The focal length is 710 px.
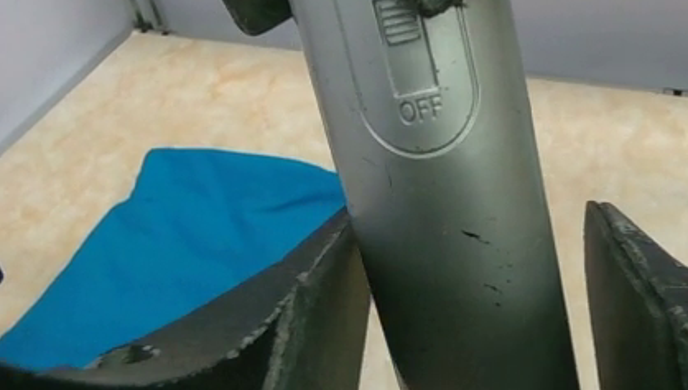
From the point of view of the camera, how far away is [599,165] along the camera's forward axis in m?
0.616

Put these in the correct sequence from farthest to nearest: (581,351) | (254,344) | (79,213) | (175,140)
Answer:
(175,140), (79,213), (581,351), (254,344)

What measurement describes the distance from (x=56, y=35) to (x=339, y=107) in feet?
2.630

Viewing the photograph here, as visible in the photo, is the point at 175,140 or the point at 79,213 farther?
the point at 175,140

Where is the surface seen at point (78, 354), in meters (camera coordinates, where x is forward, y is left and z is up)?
(0.538, 0.177, -0.107)

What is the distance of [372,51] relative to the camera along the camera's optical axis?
0.100 metres

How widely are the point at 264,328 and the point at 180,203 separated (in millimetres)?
563

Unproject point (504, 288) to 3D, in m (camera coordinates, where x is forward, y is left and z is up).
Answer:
(0.110, -0.025, -0.015)

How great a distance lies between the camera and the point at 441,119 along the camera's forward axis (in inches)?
3.99

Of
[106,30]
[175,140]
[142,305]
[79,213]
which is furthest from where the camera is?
[106,30]

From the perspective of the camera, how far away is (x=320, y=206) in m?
0.604

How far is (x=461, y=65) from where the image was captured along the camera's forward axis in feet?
0.327

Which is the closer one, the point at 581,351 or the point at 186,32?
the point at 581,351

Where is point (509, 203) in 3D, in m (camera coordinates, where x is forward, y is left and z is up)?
(0.107, -0.025, -0.001)

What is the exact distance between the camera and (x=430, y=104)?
0.330ft

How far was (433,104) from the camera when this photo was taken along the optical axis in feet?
0.330

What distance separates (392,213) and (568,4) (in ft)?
2.205

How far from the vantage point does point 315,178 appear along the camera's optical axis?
613 millimetres

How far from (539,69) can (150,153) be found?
41.7 cm

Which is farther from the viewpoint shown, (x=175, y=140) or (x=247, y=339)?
(x=175, y=140)

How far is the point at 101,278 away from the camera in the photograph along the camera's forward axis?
1.925ft

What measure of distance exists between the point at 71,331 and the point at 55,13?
417 mm

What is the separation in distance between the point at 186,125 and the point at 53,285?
21.8 cm
